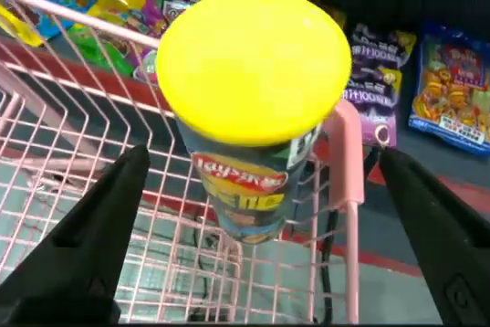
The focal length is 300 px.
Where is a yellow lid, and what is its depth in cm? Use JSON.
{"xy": [254, 60], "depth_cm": 10.2}
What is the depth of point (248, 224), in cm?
19.7
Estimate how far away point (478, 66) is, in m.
0.51
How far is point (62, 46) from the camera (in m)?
0.45
